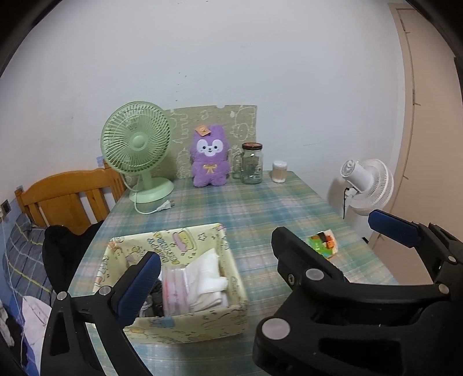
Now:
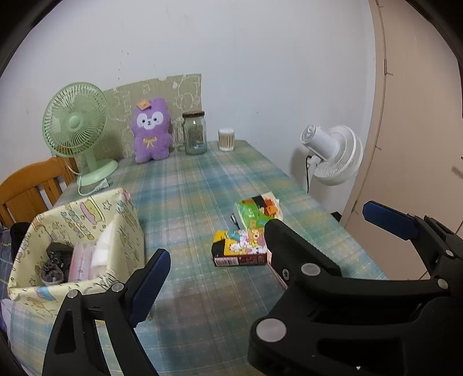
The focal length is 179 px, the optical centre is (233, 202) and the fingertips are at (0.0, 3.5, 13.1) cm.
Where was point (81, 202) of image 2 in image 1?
[174, 232]
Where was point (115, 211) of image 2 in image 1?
[209, 242]
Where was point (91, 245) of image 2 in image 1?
[179, 270]
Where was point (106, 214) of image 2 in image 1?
[199, 244]
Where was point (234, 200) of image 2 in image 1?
[297, 233]
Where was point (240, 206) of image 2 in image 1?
[310, 241]
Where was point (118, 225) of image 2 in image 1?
[224, 258]
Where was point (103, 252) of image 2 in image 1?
[213, 281]
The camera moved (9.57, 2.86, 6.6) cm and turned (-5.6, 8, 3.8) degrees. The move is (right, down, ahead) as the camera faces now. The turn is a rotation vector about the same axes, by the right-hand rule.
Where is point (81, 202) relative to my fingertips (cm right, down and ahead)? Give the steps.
Match in image 1: (174, 232)
Lens distortion: too large to triangulate
Depth ≈ 19.0 cm
Right of the camera ≈ -22.1 cm
Down from the camera ≈ 0.0 cm
From the fingertips = (right, down, depth) − fingertips = (-22.1, 0.0, 19.0) − (0.0, 3.5, 13.1) = (-22.1, -3.5, 5.9) cm
Is that point where the fingertips would close? no
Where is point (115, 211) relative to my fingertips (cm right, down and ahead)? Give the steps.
Match in image 1: (209, 242)
Lens distortion: too large to triangulate
Depth ≈ 21.7 cm
Right of the camera ≈ -17.1 cm
Down from the camera ≈ 1.3 cm
From the fingertips = (right, down, depth) − fingertips = (-17.1, 1.3, 21.7) − (0.0, 3.5, 13.1) = (-17.1, -2.2, 8.6) cm
Is that point where the fingertips would close? no
